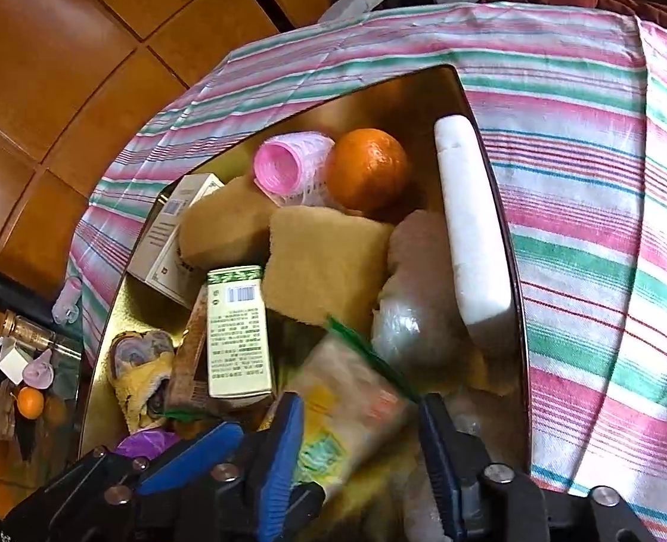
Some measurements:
range to the spot at pixel 360,338: 15 cm
camera-to-spot at pixel 214,334 distance: 18 cm
estimated 3D distance, the spot at pixel 377,248 to the spot at pixel 630,445: 14 cm
the spot at pixel 630,445 depth (from camera): 10 cm
greater camera distance (the spot at pixel 523,163, the spot at pixel 452,480): the spot at pixel 523,163
the spot at pixel 292,351 distance from lens: 19 cm
